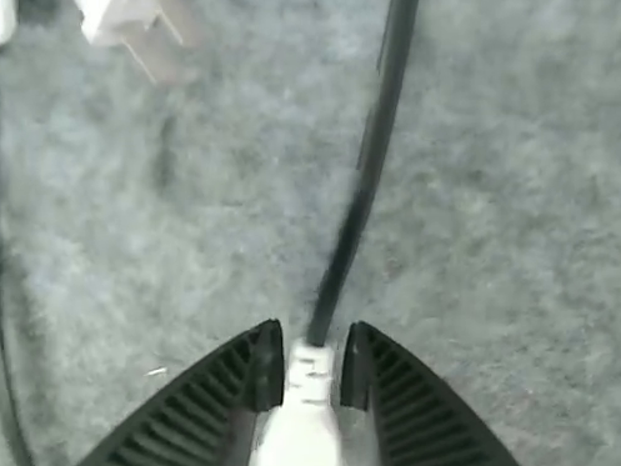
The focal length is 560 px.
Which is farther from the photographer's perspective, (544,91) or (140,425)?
(544,91)

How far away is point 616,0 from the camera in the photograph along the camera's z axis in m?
0.12

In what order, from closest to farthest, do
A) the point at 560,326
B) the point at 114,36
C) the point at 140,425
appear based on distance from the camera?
1. the point at 140,425
2. the point at 114,36
3. the point at 560,326

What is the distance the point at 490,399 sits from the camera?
147 mm

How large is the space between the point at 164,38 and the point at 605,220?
11.0 cm

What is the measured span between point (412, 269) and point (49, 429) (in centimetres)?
10.5

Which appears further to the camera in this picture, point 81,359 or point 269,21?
point 81,359

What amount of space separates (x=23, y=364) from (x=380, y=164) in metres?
0.10

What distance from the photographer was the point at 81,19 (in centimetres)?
12.5

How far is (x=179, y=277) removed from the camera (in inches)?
5.50

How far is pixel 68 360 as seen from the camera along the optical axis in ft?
0.48

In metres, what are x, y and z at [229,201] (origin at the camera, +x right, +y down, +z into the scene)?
(-0.019, -0.007, 0.135)

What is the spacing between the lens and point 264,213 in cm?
13.5

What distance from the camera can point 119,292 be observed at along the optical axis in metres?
0.14

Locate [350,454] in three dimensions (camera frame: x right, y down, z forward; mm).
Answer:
(11, 60, 151)

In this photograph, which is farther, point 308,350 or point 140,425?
point 308,350

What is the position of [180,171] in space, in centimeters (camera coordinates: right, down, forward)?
(-3.0, -1.4, 13.3)

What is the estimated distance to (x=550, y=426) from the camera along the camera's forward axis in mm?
148

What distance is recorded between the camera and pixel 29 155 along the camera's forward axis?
0.13 meters

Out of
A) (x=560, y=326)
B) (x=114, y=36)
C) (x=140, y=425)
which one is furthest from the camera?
(x=560, y=326)

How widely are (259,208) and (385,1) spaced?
0.176 feet

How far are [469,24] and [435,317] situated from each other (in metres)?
0.07
